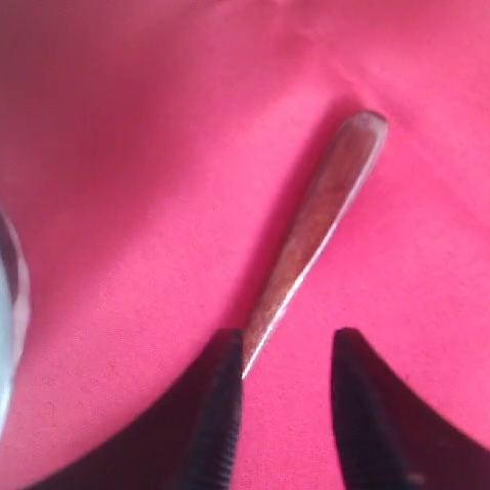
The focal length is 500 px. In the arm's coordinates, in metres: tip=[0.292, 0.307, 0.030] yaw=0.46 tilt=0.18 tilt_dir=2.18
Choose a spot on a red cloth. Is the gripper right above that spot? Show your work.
Red cloth: pixel (147, 137)
Spot straight below the gripper: (291, 308)
Error right in the picture ≈ -0.046 m
Error up in the picture ≈ 0.052 m
Picture right, in the arm's axes = (cos(yaw), sin(yaw)) = (cos(0.46), sin(0.46)) = (0.896, 0.444)
Picture up, in the arm's axes = (-sin(yaw), cos(yaw)) = (-0.444, 0.896)
Move = error right × picture right + error up × picture up = -0.046 × (0.896, 0.444) + 0.052 × (-0.444, 0.896) = (-0.064, 0.026) m
New position = tip + move = (0.292, 0.307) + (-0.064, 0.026) = (0.228, 0.333) m
Distance to move = √((-0.064)² + 0.026²) = 0.069 m
Lined up (within 0.02 m)? 0.069 ≥ 0.02, so no
